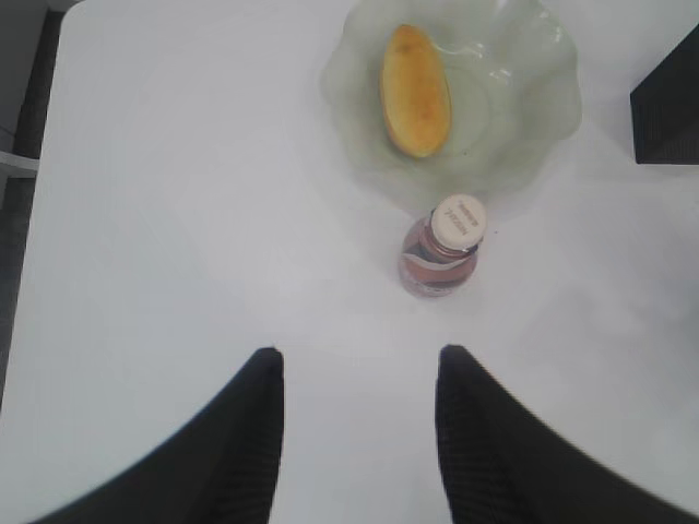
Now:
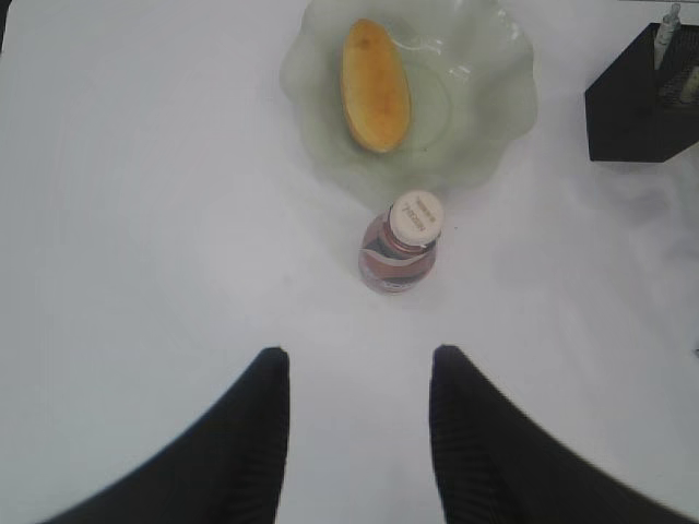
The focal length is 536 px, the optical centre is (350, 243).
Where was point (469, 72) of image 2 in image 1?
[510, 75]
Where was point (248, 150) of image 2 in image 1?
[290, 155]
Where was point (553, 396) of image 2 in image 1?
[598, 404]
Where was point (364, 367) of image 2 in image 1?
[404, 371]
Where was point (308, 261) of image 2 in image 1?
[348, 265]
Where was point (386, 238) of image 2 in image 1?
[427, 242]
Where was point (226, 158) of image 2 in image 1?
[269, 164]
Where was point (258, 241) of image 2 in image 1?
[299, 245]
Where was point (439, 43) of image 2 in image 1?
[481, 46]
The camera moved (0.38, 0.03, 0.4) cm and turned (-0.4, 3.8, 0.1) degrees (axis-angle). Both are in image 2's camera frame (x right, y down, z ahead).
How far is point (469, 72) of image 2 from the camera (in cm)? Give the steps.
Same point in image 1: (510, 75)
Lens distortion: small
Corrected for the turn = (510, 75) rotated by (0.4, -3.8, -0.1) degrees = (472, 74)
Parallax in x = 472 − 469 = 3 px, too small to triangulate
Depth by eye ≈ 51.1 cm
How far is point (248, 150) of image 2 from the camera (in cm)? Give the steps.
Same point in image 1: (290, 155)
Lens distortion: small
Corrected for the turn = (290, 155) rotated by (0.4, -3.8, -0.1) degrees = (253, 150)
Parallax in x = 253 − 248 = 5 px, too small to triangulate
Depth by eye ≈ 49.5 cm
